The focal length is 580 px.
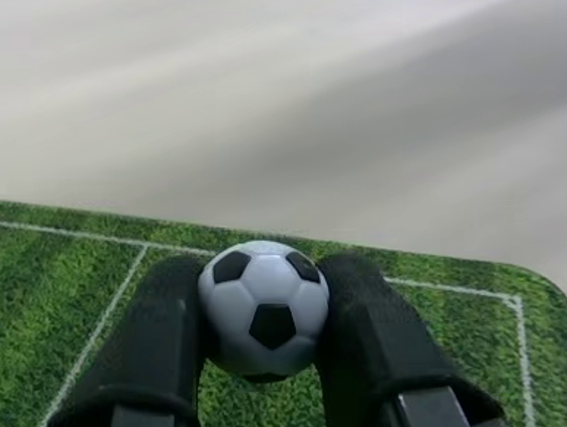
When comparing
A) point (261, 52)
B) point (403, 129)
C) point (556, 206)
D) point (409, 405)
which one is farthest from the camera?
point (261, 52)

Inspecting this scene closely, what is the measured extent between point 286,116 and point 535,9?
0.14 metres

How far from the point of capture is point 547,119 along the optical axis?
0.702 ft

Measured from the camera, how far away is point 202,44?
290mm

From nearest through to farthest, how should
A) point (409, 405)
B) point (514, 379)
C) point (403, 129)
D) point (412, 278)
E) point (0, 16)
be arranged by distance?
point (409, 405)
point (514, 379)
point (412, 278)
point (403, 129)
point (0, 16)

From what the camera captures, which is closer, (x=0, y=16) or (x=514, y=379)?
(x=514, y=379)

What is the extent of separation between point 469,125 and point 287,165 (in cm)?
6.6

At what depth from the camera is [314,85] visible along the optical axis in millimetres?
246

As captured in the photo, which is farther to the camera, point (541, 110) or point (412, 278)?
point (541, 110)

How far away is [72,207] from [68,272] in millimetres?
35

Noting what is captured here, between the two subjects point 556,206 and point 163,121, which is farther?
point 163,121

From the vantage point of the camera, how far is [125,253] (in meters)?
0.17

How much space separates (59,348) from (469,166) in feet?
0.45

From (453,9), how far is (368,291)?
0.25 metres

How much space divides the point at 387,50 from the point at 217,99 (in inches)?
3.16

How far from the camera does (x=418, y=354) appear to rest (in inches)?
2.73

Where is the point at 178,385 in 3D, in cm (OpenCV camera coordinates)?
(-1.2, 1.9, 6.2)

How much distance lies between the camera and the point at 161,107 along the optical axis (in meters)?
0.24

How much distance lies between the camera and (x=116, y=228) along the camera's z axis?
0.18m

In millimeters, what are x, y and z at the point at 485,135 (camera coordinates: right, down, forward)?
(68, -26, 208)

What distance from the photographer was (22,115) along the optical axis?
0.814 ft

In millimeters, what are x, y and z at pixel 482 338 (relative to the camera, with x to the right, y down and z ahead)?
(45, 29, 137)

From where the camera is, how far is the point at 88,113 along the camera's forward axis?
0.24m
